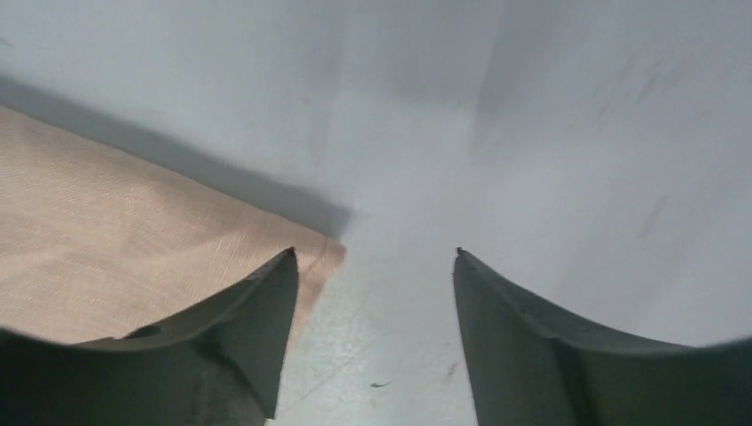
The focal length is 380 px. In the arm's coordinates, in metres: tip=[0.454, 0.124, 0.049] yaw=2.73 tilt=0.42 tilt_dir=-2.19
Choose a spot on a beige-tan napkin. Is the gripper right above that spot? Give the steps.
Beige-tan napkin: pixel (126, 241)
Going straight down, the gripper lands at: (369, 216)
Offset right in the picture ≈ -0.110 m
Offset up in the picture ≈ -0.008 m
Picture right, in the arm's axes = (cos(yaw), sin(yaw)) = (cos(2.73), sin(2.73)) = (-0.916, 0.400)
Picture up, in the arm's axes = (-sin(yaw), cos(yaw)) = (-0.400, -0.916)
Move = offset right × picture right + offset up × picture up = -0.110 × (-0.916, 0.400) + (-0.008) × (-0.400, -0.916) = (0.104, -0.037) m
Target = tip + move = (0.454, 0.124) + (0.104, -0.037) = (0.558, 0.087) m
Distance to move = √(0.104² + (-0.037)²) = 0.110 m
Lined up (within 0.02 m)? 0.110 ≥ 0.02, so no
